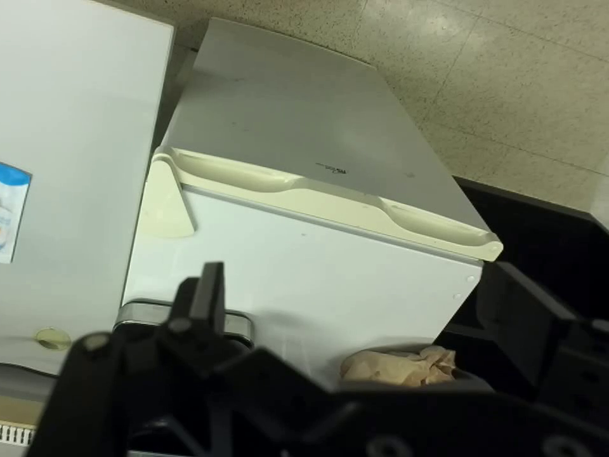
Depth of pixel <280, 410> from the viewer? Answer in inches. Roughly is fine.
Approx. 3 inches

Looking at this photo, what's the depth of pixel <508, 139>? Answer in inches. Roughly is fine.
Approx. 57 inches

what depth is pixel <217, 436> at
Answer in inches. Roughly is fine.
Approx. 4 inches

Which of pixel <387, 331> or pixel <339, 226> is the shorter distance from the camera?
Pixel <339, 226>

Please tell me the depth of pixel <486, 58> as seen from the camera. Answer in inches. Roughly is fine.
Approx. 51 inches

